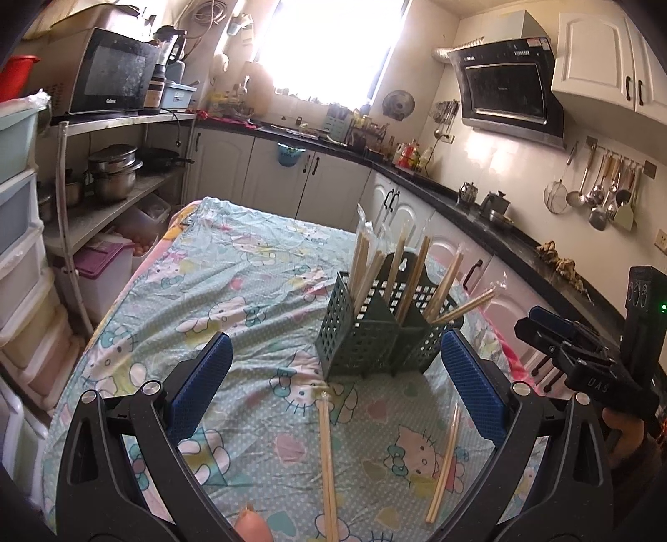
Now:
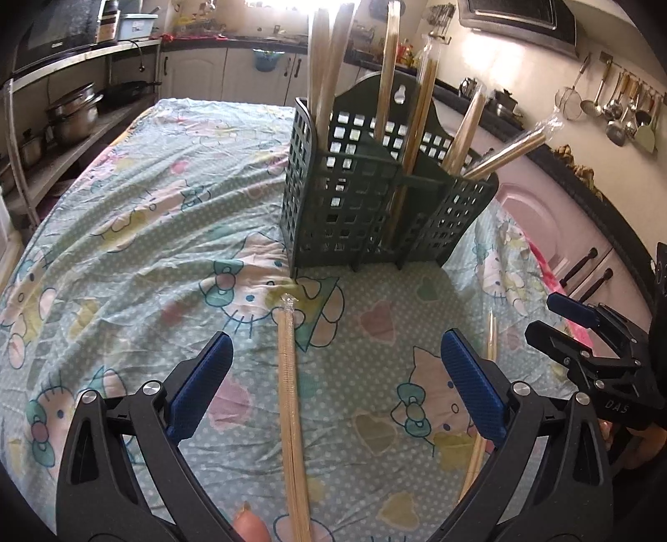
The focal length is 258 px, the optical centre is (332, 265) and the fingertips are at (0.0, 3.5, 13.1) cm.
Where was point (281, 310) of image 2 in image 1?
[320, 401]
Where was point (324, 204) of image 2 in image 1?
[351, 343]
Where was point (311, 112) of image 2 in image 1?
[351, 293]
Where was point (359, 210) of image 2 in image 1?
[371, 346]
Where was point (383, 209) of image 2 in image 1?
[385, 346]
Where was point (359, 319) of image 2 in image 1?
[366, 408]
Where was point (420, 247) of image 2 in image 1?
[407, 363]
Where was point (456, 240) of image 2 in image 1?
[434, 356]
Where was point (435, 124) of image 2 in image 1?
[425, 279]
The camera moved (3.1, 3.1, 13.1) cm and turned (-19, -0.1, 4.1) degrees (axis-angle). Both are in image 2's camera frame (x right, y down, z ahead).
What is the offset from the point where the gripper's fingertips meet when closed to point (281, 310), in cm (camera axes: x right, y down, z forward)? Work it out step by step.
In image 1: (320, 401)
Lens distortion: large, but it has little effect on this depth
Corrected for the turn = (320, 401) rotated by (19, 0.1, -4.1) degrees = (328, 305)
Disparity in x = 328 − 281 = 47 px
Pixels from centre = 328 − 332 = -4 px
Depth = (focal length × move right − pixels from centre × move ahead) / disparity = (258 × 3.1 − (-4) × 13.1) / 47 = (799.8 − (-52.4)) / 47 = 852.2 / 47 = 18.1 cm
Right of the camera = (x − centre x) × depth / focal length = (281 − 332) × 18.1 / 258 = -3.6 cm
Down from the camera = (y − centre y) × depth / focal length = (310 − 265) × 18.1 / 258 = 3.2 cm
From the fingertips = (right, down, depth) − fingertips = (-3.6, 3.2, 18.1) − (0.0, 3.5, 13.1) = (-3.6, -0.3, 5.0) cm
Is that point where the fingertips would close? no
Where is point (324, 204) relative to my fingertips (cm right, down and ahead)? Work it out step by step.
In image 1: (351, 343)
Lens distortion: too large to triangulate
Depth ≈ 16.5 cm
Right of the camera = (x − centre x) × depth / focal length = (324 − 332) × 16.5 / 258 = -0.5 cm
Down from the camera = (y − centre y) × depth / focal length = (204 − 265) × 16.5 / 258 = -3.9 cm
From the fingertips = (right, down, depth) − fingertips = (-0.5, -3.9, 16.5) − (0.0, 3.5, 13.1) = (-0.5, -7.4, 3.4) cm
Is that point where the fingertips would close? no
